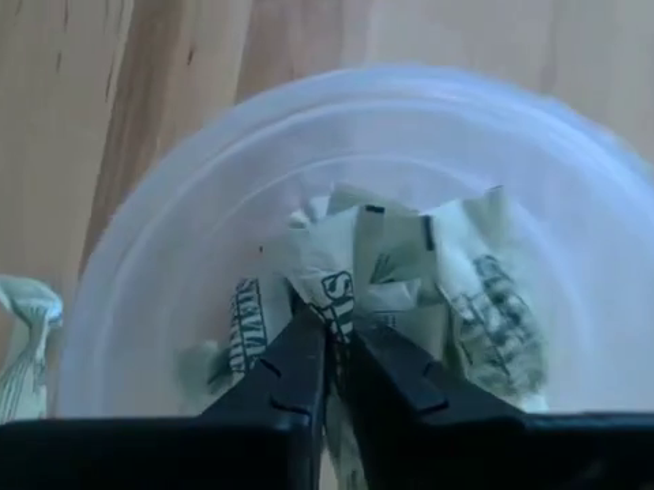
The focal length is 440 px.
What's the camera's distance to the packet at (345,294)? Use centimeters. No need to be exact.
I'd estimate 10 cm.
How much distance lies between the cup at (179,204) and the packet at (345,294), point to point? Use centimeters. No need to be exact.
8 cm or so.
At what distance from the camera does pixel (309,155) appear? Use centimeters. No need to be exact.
16 cm, roughly.
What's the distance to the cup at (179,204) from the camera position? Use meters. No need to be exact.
Somewhere near 0.15 m.
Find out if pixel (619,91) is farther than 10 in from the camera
No
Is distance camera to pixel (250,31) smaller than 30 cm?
Yes
